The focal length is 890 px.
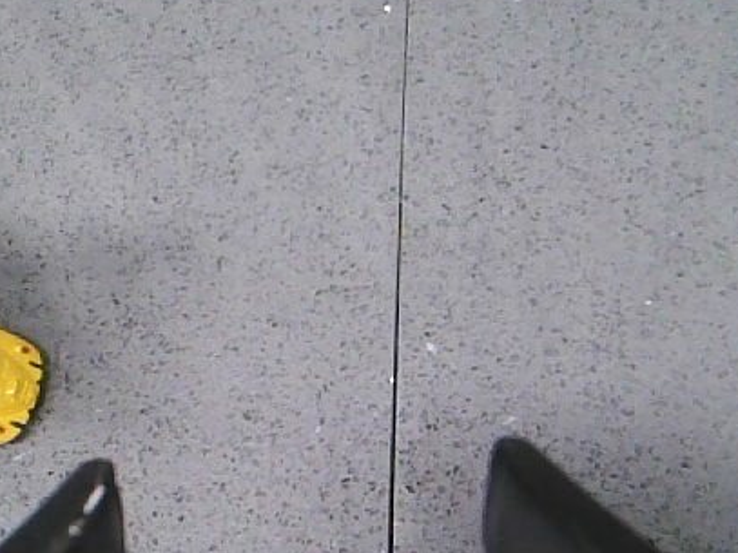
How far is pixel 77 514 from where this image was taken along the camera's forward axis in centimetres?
9.4

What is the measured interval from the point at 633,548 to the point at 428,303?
274mm

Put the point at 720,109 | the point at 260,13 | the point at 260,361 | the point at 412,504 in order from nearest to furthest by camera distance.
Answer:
the point at 412,504, the point at 260,361, the point at 720,109, the point at 260,13

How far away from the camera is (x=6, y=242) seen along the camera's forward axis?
0.390 metres

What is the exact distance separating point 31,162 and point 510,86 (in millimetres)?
222

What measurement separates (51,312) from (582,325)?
219 mm

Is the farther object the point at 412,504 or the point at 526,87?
the point at 526,87

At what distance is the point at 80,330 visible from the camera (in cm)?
36.9

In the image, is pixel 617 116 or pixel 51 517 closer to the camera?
pixel 51 517

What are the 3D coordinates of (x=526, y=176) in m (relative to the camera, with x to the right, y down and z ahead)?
(0.066, -0.042, 0.383)

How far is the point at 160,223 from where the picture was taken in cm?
38.7

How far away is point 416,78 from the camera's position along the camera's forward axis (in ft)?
1.343

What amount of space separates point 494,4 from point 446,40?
0.096ft

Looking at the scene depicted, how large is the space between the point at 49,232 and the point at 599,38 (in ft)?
0.855

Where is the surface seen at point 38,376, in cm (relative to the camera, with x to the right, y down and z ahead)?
(-13.3, 4.0, 35.2)

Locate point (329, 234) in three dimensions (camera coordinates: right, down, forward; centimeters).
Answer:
(-1.7, -1.8, 37.8)

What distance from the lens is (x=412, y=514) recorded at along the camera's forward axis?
32.7 cm

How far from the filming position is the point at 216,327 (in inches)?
14.34

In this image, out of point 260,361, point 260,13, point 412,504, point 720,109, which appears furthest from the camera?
point 260,13

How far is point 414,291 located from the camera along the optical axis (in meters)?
0.365

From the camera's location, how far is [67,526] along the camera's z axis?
0.299 feet

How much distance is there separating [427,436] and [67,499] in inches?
9.85

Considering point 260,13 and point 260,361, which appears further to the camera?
point 260,13
